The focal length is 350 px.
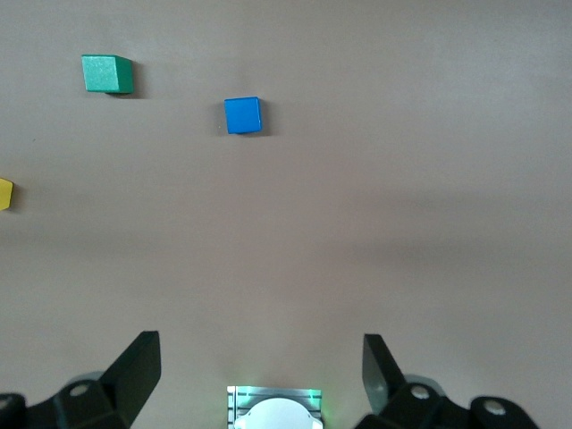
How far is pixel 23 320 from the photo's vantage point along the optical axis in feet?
2.17

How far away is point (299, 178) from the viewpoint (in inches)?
23.11

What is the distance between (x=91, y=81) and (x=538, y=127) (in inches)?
27.53

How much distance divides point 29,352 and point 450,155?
0.88m

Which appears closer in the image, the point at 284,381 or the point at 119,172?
the point at 119,172

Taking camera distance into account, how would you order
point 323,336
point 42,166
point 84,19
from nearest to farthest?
point 84,19
point 42,166
point 323,336

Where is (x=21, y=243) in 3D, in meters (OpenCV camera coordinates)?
(-0.481, 0.050, 0.616)

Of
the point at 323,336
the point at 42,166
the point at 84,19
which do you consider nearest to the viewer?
the point at 84,19

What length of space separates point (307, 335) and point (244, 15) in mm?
569

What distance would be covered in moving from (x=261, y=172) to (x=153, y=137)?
0.18m

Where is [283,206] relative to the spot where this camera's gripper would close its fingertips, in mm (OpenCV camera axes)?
(3, -75, 438)

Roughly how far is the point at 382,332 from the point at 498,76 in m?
0.49

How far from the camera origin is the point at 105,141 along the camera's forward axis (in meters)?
0.57

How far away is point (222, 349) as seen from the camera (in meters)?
0.69

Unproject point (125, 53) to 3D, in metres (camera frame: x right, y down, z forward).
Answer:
(-0.250, -0.250, 0.526)

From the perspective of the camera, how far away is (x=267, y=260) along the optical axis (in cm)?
63.1

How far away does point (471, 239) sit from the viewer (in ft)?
2.04

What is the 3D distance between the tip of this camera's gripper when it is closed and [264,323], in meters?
0.53

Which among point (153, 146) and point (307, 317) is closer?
point (153, 146)

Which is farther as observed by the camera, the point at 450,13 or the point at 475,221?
the point at 475,221

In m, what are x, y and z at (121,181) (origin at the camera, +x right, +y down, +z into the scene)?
(-0.283, -0.058, 0.586)

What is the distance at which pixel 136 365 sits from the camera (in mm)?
125

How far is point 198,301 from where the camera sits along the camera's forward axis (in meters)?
0.65

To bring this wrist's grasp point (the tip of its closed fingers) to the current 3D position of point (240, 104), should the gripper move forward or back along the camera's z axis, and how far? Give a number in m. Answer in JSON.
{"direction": "forward", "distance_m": 0.339}

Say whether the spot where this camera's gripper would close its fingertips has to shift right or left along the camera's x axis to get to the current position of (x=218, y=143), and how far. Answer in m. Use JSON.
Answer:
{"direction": "left", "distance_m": 0.104}

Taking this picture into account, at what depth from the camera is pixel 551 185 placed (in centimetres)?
59.3

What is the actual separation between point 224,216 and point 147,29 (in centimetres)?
31.4
